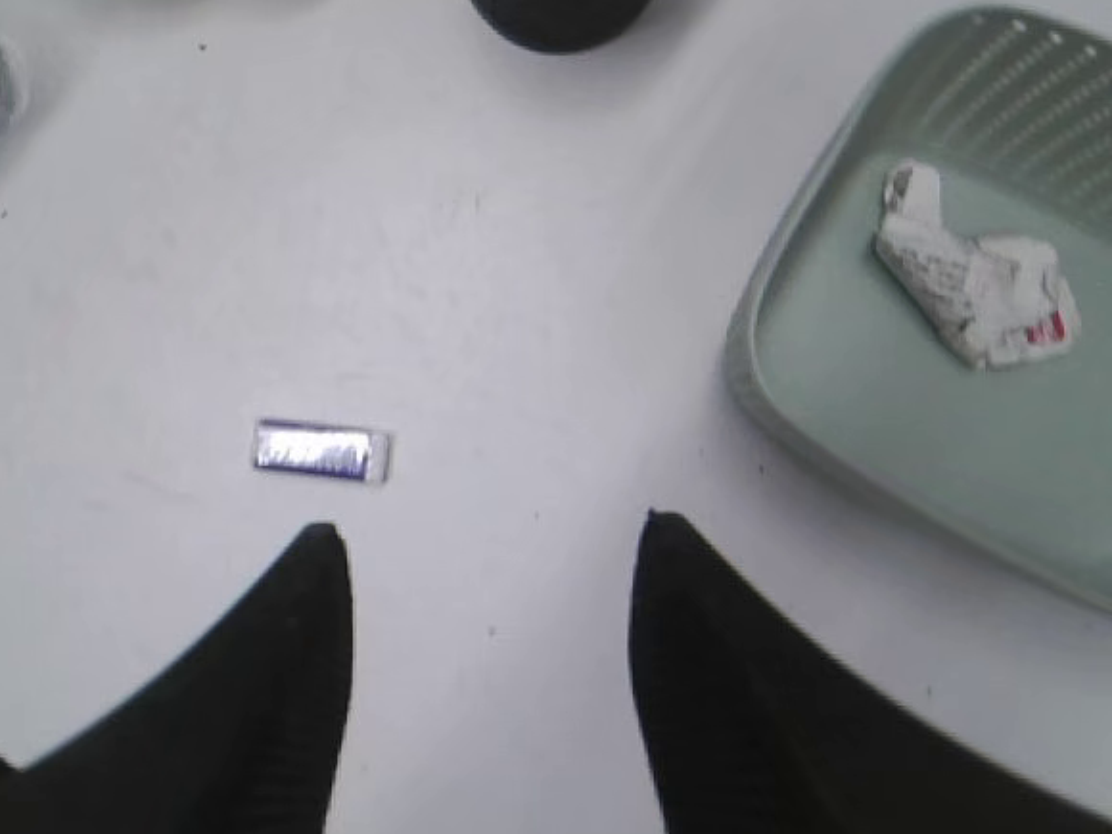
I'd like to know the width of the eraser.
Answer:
Roughly 1.9 cm.
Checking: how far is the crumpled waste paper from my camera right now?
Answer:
Somewhere near 33.5 cm.
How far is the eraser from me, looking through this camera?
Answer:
Approximately 36.3 cm.
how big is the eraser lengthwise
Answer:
Looks like 5.3 cm.
